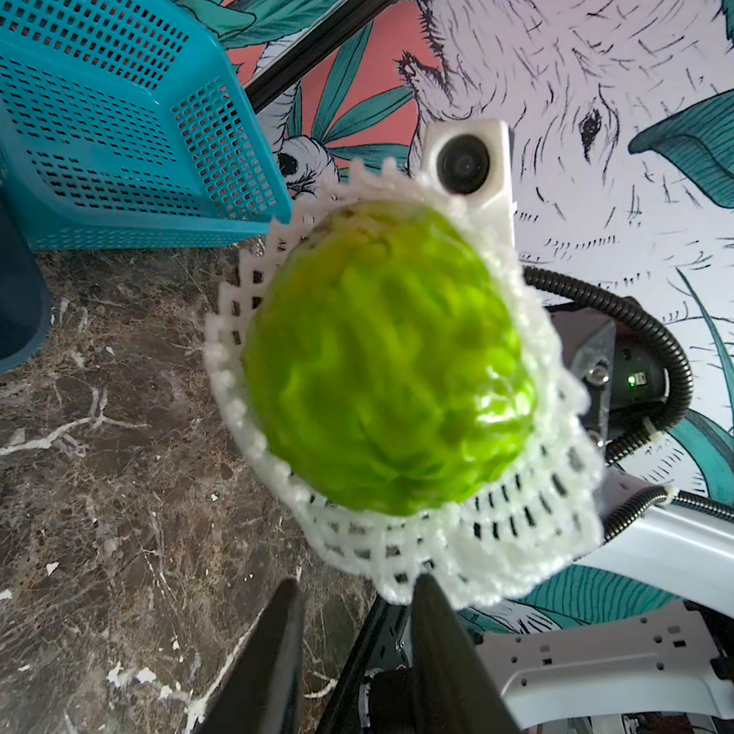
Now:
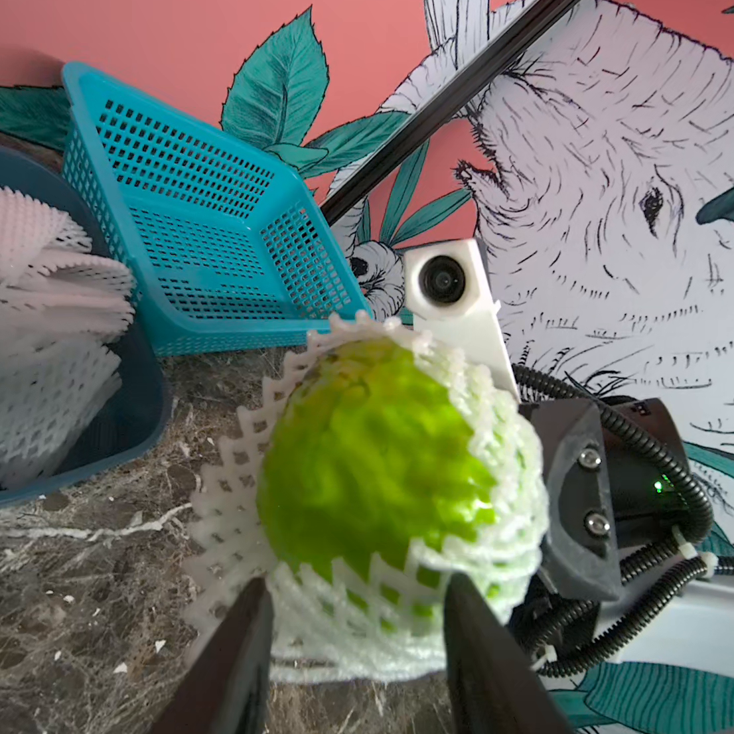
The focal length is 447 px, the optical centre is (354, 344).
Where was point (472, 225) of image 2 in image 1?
[411, 130]
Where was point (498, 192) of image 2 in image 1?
[441, 95]
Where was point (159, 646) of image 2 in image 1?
[51, 568]
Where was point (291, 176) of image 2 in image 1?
[209, 43]
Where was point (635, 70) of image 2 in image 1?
out of view
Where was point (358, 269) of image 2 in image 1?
[286, 167]
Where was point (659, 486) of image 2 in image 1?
moved
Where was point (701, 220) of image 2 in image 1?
[632, 149]
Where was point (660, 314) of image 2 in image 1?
[581, 242]
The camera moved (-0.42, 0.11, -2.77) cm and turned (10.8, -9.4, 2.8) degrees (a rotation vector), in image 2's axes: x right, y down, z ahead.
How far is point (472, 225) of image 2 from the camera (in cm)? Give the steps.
In image 1: (411, 130)
Lens distortion: small, but non-square pixels can throw off triangulation
Estimated depth ≈ 74.1 cm
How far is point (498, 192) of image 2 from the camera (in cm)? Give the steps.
In image 1: (441, 95)
Lens distortion: small, but non-square pixels can throw off triangulation
Estimated depth ≈ 71.9 cm
